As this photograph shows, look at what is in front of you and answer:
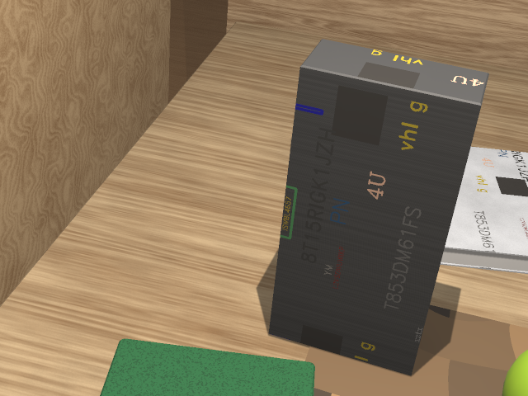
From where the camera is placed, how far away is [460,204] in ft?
1.92

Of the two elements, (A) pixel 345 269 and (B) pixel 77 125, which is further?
(B) pixel 77 125

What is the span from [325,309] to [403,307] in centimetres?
4.5

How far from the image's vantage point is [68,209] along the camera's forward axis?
766mm

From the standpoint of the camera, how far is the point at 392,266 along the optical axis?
419mm

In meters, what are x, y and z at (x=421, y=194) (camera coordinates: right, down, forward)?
(0.077, -0.002, 0.392)

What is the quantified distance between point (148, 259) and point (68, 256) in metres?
0.05

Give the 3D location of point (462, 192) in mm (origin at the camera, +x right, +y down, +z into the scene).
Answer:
(150, -4, 600)

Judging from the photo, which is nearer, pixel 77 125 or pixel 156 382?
pixel 156 382

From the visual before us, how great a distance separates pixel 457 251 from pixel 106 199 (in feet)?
0.83

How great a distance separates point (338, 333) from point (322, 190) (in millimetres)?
94

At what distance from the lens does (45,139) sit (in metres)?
0.69

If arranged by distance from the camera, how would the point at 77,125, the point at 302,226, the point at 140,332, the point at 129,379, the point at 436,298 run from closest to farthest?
the point at 129,379, the point at 302,226, the point at 140,332, the point at 436,298, the point at 77,125

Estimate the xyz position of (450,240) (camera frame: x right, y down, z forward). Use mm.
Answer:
(128, 29, 545)

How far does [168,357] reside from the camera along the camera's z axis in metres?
0.41

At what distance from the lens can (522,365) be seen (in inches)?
15.79

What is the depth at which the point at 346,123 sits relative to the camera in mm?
386

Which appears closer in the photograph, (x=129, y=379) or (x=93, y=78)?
(x=129, y=379)

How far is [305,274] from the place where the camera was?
0.44m

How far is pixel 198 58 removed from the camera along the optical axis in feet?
8.19

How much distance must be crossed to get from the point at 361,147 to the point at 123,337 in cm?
18.2

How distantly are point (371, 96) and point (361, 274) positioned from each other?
10.3 cm

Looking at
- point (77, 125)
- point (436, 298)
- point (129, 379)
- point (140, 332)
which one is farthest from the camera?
point (77, 125)
